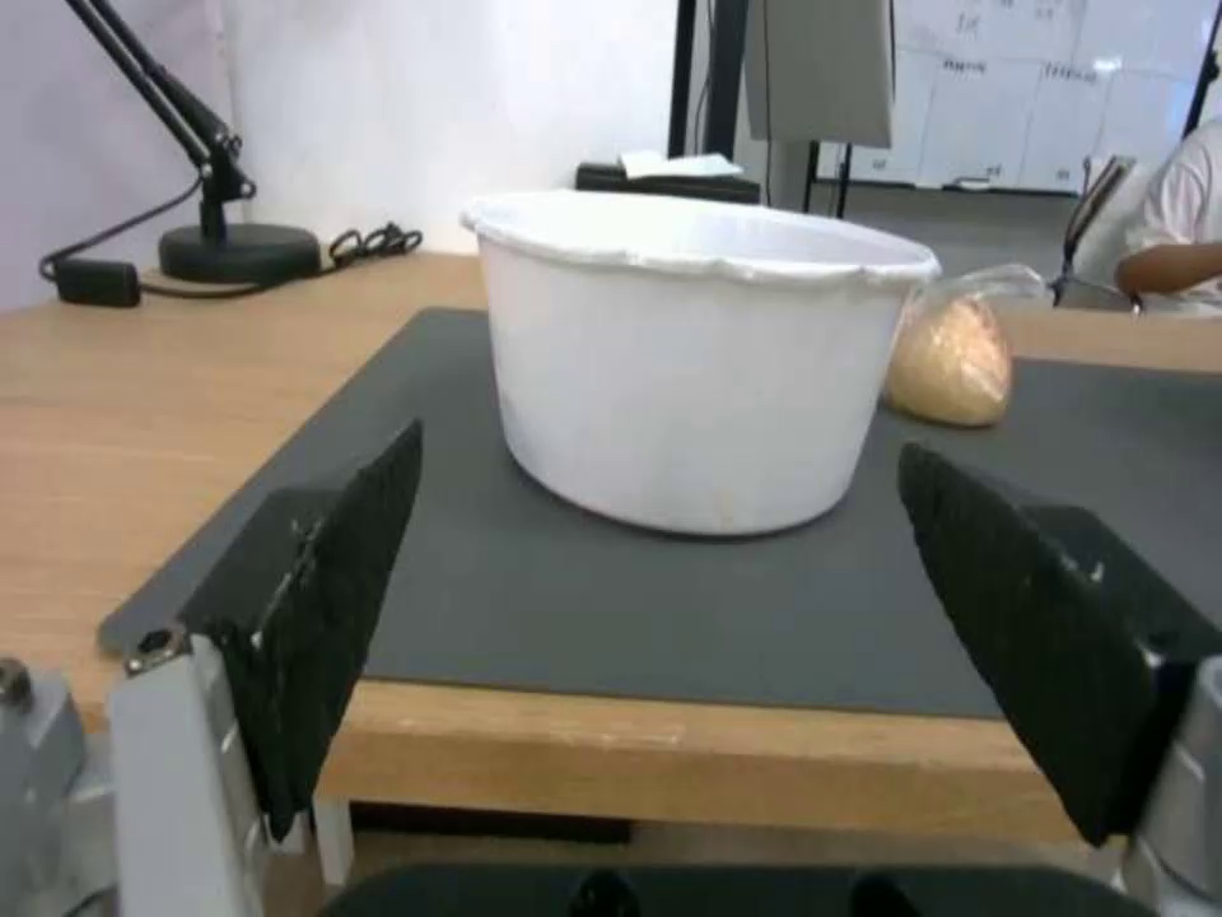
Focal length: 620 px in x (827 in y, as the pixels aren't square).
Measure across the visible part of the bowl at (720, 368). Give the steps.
Real span ≈ 17.9 cm
Edge pixels: (492, 349), (881, 383)
Span in the image = √((881 - 492)² + (383 - 349)²) = 390 px
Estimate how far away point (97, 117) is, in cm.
72.4
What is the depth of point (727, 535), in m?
0.29
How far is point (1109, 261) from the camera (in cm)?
187.5
